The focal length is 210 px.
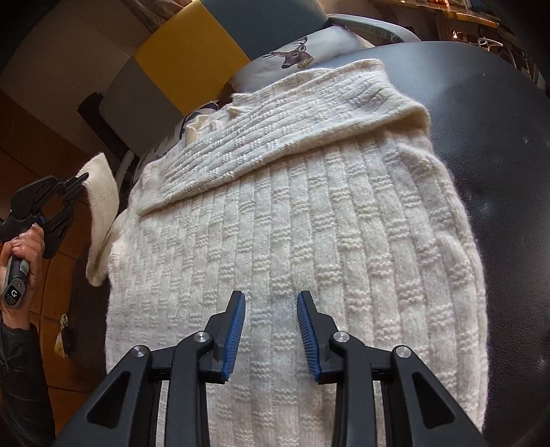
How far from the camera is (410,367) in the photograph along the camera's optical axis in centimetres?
5.3

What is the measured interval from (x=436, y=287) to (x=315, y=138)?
0.155 metres

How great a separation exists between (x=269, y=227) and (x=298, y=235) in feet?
0.090

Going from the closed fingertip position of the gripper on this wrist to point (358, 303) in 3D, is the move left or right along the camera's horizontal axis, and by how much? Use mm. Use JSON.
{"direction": "right", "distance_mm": 49}

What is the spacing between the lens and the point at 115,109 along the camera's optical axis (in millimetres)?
704

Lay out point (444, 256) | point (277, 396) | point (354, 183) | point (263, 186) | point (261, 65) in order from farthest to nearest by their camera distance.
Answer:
1. point (261, 65)
2. point (263, 186)
3. point (354, 183)
4. point (277, 396)
5. point (444, 256)

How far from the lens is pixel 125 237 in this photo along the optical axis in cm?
31.4

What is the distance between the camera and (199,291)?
0.180 meters

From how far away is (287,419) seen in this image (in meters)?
0.100

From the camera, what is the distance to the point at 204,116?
350 mm

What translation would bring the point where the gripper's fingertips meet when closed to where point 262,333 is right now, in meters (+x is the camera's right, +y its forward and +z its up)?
(-0.007, 0.006, -0.027)

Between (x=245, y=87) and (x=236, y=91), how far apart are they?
0.197ft

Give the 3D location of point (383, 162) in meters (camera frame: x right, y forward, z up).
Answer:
(0.082, 0.131, 0.057)

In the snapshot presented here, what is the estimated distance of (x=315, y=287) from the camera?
130mm

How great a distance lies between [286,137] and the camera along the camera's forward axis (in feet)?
0.659

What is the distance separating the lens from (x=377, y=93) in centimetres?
14.9

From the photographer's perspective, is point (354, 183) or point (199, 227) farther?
point (199, 227)

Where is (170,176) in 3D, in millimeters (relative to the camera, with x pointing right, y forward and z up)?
(-160, 301, 102)

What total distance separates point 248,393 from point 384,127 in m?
0.234

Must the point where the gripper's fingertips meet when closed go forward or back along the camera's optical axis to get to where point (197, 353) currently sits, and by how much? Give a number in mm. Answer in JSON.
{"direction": "back", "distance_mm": 61}

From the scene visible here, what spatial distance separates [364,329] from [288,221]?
9.4 cm

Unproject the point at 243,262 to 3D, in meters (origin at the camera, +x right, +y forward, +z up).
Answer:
(-0.022, 0.168, -0.017)

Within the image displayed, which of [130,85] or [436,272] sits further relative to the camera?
[130,85]

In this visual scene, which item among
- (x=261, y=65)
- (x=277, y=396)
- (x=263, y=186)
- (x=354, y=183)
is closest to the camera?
(x=277, y=396)

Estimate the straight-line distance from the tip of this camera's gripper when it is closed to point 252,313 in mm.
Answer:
27

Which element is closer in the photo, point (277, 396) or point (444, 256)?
point (444, 256)

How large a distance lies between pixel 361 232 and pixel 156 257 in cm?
23.0
